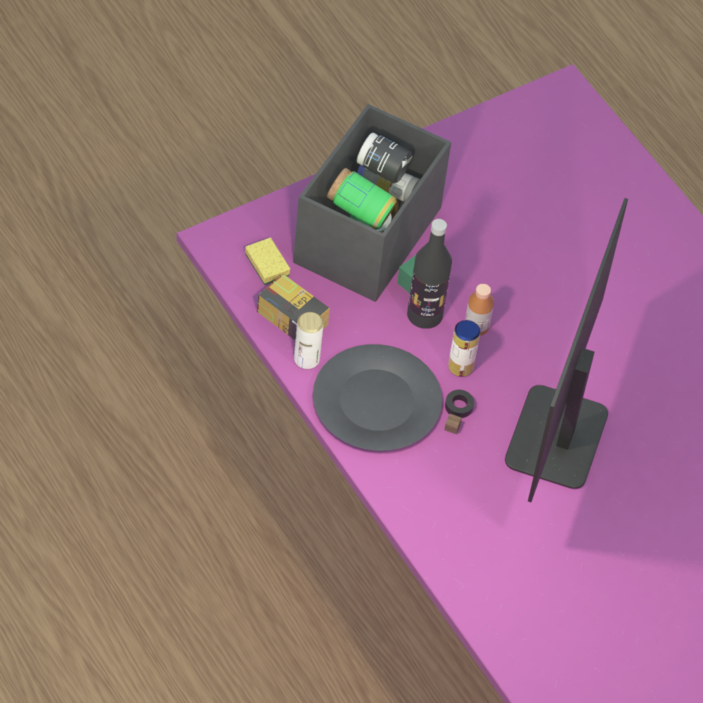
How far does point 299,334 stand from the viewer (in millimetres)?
5164

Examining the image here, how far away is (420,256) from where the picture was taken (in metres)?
5.181

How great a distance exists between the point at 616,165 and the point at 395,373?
772 millimetres

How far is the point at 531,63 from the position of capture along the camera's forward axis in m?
6.923

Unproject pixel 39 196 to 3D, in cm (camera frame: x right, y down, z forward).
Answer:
(-80.1, -39.7, 653.0)

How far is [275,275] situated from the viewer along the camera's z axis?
535.4 centimetres

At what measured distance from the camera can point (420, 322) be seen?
209.19 inches

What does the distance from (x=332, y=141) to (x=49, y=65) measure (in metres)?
0.789

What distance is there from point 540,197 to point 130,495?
48.91 inches

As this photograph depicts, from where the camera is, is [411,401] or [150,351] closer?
[411,401]

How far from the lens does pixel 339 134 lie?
672.5cm

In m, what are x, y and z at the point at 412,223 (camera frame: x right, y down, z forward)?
(0.128, -0.268, 5.349)

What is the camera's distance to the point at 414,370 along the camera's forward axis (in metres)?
5.250

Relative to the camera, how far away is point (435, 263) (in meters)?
5.165

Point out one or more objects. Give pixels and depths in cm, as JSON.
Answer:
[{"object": "box", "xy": [289, 305], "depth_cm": 526.3}, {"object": "bottle", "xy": [481, 308], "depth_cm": 525.3}]

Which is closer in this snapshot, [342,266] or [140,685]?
[342,266]

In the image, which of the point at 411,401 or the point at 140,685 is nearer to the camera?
the point at 411,401

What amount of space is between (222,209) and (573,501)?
1772 millimetres
